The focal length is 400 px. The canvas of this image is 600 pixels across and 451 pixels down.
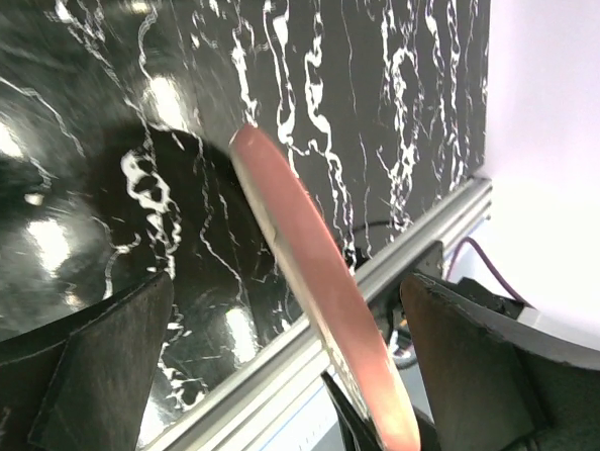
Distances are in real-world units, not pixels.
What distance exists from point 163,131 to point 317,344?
276mm

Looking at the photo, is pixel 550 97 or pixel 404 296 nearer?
pixel 404 296

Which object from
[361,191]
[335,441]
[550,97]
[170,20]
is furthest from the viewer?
[550,97]

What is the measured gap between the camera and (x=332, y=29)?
344mm

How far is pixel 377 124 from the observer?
42.1 cm

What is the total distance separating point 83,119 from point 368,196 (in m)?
0.294

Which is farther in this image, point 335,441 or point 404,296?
point 335,441

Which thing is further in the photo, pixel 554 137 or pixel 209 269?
pixel 554 137

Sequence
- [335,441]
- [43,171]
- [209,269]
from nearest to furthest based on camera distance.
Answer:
1. [43,171]
2. [209,269]
3. [335,441]

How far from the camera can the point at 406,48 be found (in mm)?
433

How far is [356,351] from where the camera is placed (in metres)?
0.143

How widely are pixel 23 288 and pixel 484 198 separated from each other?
68.5 cm

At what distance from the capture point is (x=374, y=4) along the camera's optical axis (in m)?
0.378

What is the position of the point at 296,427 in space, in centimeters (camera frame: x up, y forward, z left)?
(-21.6, 41.6, 0.4)

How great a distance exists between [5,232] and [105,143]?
0.230ft

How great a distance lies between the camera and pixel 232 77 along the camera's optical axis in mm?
281

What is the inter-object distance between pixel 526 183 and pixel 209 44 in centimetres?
59.3

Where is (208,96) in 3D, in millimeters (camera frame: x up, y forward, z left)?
(88, 270, 63)

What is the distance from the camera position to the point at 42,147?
0.204 meters

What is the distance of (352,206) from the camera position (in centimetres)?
41.8

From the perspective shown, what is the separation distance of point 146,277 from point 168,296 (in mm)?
132

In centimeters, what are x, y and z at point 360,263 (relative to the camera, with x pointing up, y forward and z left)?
(-4.3, 45.0, -6.8)

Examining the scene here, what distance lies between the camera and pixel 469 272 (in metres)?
0.716
